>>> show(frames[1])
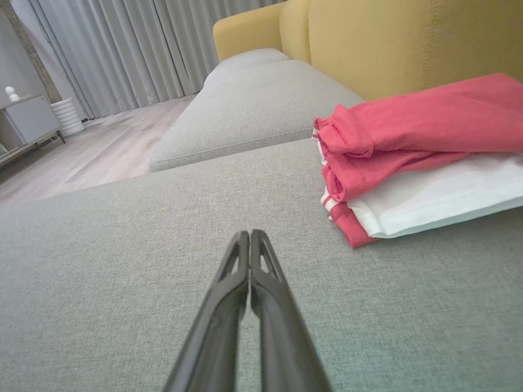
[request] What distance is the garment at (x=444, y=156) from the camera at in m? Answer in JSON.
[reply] {"value_m": 0.200}
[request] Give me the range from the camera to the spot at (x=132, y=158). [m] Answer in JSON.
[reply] {"value_m": 1.768}
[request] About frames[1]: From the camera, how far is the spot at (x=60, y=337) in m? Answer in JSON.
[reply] {"value_m": 0.174}
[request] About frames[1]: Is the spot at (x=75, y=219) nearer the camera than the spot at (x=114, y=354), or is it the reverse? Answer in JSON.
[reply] {"value": "spot at (x=114, y=354)"}
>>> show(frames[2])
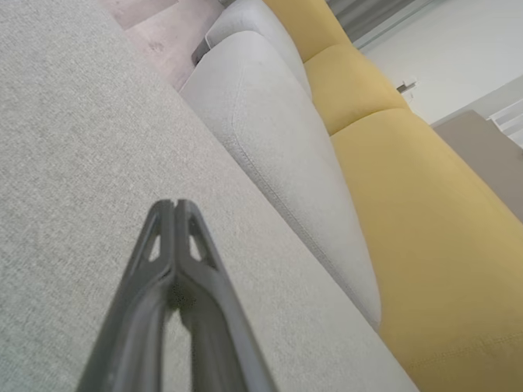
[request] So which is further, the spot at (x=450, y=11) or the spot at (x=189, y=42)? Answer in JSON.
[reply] {"value": "spot at (x=450, y=11)"}
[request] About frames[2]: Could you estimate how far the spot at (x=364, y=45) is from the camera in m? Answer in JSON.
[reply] {"value_m": 3.295}
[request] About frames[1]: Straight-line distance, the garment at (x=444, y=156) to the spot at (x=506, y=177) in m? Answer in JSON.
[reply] {"value_m": 0.038}
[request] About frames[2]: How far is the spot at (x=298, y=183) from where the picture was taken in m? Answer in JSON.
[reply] {"value_m": 0.722}
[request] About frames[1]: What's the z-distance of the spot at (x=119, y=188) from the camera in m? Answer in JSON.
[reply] {"value_m": 0.397}
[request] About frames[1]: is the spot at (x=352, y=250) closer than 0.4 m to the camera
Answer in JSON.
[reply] {"value": true}
